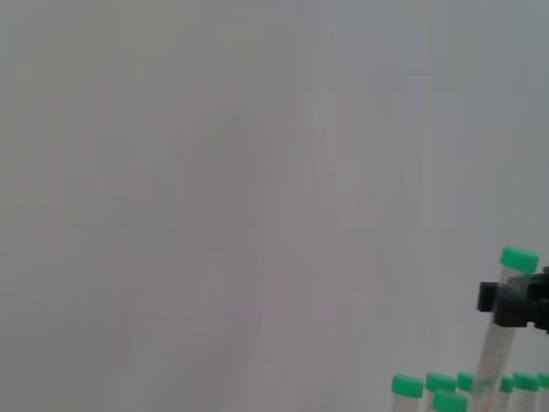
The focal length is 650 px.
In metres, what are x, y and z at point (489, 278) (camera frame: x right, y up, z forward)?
(0.272, -0.092, 0.834)

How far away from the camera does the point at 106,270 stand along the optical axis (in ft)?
1.723

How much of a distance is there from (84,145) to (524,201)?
59.5 centimetres

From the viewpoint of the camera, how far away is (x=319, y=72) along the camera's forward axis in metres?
0.636

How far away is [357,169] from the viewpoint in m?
0.677

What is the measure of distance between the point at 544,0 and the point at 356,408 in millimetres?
554

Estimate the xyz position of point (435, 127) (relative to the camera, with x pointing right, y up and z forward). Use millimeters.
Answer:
(181, 89, 743)

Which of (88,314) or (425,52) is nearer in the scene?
(88,314)

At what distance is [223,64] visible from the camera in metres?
0.572

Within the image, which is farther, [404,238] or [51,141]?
[404,238]

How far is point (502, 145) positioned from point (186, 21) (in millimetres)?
457

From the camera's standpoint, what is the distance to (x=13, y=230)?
481 millimetres

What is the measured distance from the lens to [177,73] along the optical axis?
1.794 ft

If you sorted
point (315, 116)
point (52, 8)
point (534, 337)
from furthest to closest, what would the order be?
1. point (534, 337)
2. point (315, 116)
3. point (52, 8)

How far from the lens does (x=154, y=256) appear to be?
54.9 centimetres

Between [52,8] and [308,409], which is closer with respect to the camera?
[52,8]

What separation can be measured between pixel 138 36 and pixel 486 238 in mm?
510

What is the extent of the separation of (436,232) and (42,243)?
0.453 metres

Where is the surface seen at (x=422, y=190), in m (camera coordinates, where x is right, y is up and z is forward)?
(0.167, 0.017, 0.740)

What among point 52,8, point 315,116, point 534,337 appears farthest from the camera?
point 534,337

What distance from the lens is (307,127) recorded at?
0.633 metres

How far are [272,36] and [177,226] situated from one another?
0.196 meters

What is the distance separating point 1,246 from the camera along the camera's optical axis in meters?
0.478
